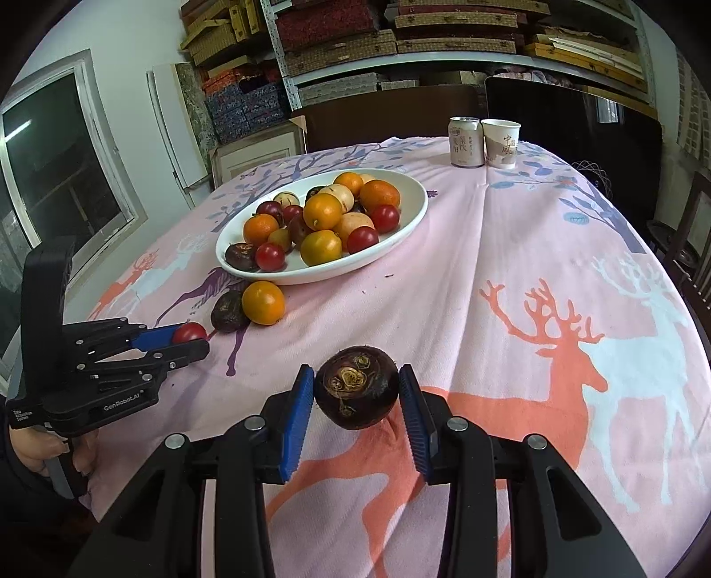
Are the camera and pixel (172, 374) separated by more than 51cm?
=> no
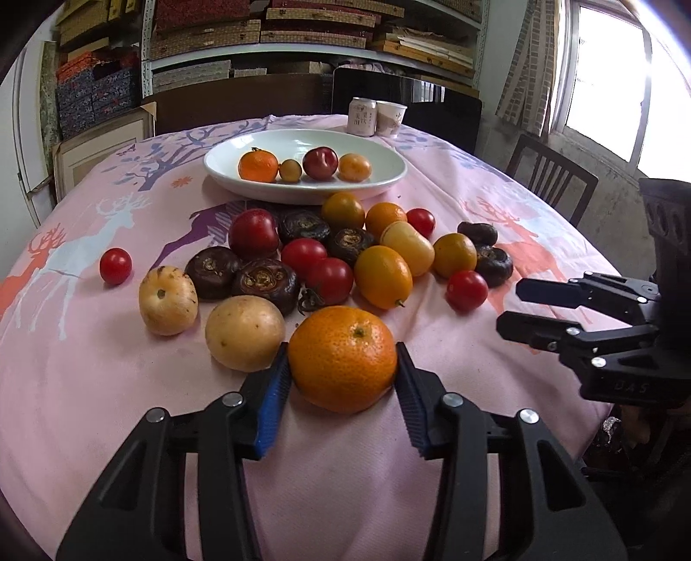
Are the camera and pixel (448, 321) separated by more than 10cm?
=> yes
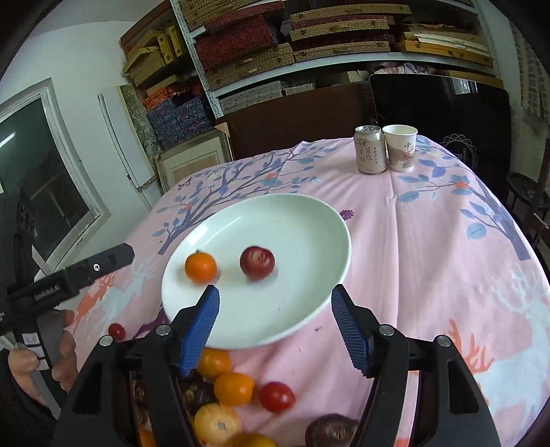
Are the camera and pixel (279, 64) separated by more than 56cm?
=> yes
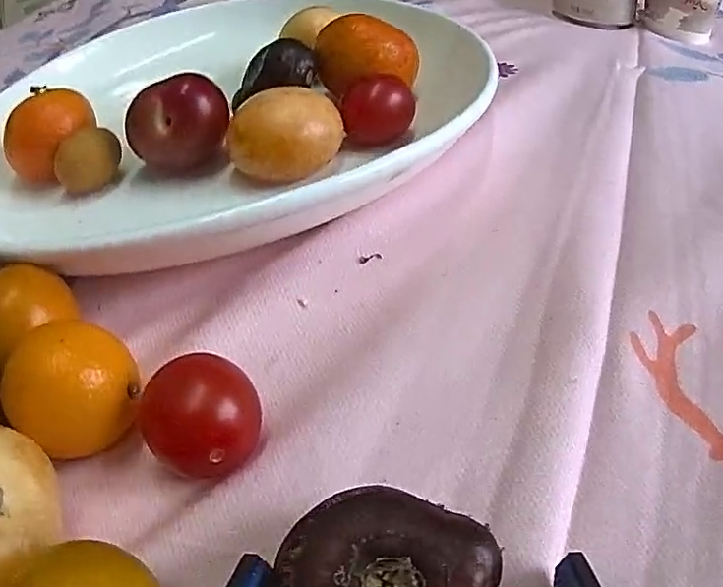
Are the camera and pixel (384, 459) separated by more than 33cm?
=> no
